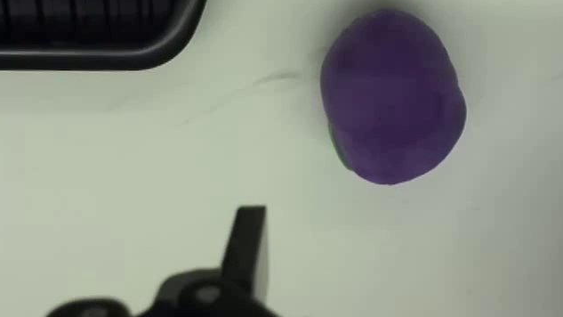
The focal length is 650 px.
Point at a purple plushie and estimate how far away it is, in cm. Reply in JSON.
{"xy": [390, 89], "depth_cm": 31.9}
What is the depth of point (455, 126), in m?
0.337
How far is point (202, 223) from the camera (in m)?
0.393
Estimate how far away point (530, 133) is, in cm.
38.3
